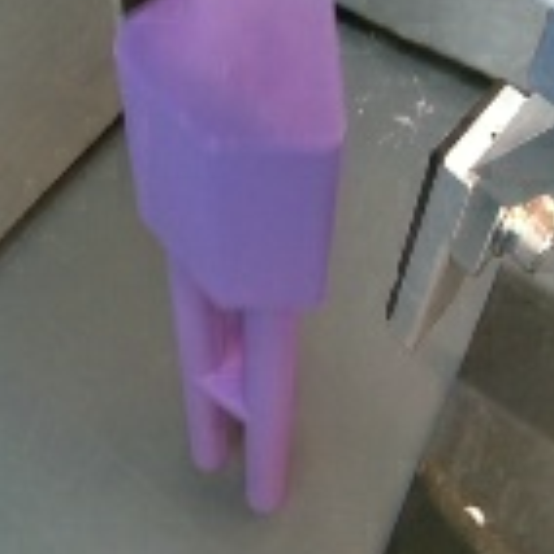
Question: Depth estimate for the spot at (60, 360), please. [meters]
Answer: Around 0.267 meters

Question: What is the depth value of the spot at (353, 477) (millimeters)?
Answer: Around 249 millimeters

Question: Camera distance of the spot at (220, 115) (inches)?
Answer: Around 4.8 inches

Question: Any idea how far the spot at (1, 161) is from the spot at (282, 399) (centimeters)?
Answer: Around 18.4 centimeters

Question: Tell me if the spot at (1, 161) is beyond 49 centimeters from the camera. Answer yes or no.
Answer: No

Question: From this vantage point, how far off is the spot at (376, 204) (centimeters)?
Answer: Around 31.8 centimeters

